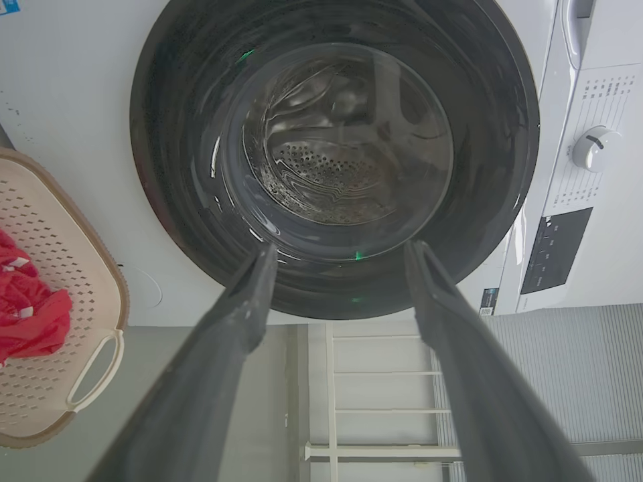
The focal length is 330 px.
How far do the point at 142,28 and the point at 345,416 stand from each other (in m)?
2.06

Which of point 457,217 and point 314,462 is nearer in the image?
point 457,217

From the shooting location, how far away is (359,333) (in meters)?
2.04

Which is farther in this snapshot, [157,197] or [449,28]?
[157,197]

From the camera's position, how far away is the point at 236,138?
18.45 inches

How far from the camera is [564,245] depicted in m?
0.50

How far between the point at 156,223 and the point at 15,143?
21.5 cm

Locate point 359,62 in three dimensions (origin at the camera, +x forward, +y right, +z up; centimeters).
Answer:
(38.6, 4.5, 21.5)

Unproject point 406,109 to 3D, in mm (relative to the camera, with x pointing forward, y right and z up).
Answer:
(410, 109, 169)

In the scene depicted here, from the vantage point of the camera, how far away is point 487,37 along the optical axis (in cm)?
31.1

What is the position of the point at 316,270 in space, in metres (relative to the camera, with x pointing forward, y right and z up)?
(0.526, -0.008, -0.048)

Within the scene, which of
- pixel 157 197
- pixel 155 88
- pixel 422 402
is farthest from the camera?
pixel 422 402

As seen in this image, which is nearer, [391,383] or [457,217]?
[457,217]

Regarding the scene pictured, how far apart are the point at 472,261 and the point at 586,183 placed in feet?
0.67

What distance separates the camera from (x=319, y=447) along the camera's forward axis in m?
1.93

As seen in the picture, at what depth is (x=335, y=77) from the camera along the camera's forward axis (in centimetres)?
41.4

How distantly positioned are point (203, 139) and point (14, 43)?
24.7cm

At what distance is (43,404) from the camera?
415mm

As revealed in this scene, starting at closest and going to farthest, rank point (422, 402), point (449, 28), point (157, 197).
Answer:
point (449, 28) → point (157, 197) → point (422, 402)

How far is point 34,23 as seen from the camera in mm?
374

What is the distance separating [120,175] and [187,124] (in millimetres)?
151

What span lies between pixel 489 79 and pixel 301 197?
31.1cm

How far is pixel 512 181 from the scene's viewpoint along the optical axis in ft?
1.27
